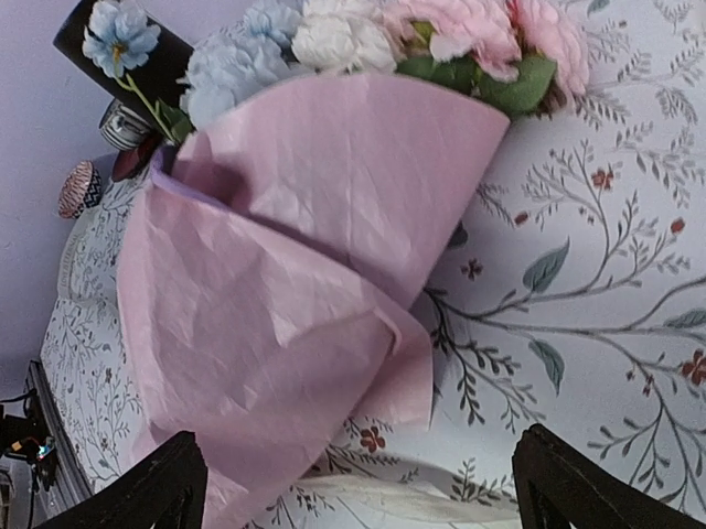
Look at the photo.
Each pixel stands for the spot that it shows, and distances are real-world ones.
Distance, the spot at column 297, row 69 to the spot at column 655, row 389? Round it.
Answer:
About 0.24 meters apart.
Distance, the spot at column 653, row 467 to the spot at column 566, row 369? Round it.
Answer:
About 0.06 meters apart.
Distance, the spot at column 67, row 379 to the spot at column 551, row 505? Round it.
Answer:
About 0.58 meters apart.
